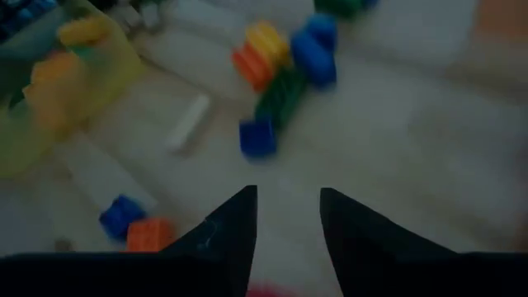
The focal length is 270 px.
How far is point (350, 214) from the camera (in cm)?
7.9
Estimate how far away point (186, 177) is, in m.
0.281
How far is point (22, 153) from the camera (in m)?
0.344
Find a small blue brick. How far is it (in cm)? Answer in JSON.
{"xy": [257, 137], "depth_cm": 25.3}
